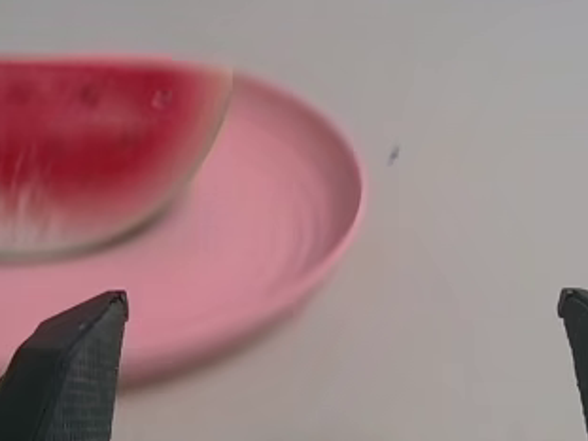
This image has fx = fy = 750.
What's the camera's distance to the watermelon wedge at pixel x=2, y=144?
As far as I can tell, the watermelon wedge at pixel x=2, y=144 is 22.4 centimetres from the camera.
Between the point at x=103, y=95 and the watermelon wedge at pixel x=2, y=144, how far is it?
The actual distance between the watermelon wedge at pixel x=2, y=144 and the point at x=103, y=95 is close to 3.4 centimetres.
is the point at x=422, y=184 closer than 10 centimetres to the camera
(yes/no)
No
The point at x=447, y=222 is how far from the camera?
Relative to the camera, the point at x=447, y=222 sits at a depth of 29.7 centimetres.
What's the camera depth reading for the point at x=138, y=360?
The point at x=138, y=360 appears at a camera distance of 20.6 centimetres.
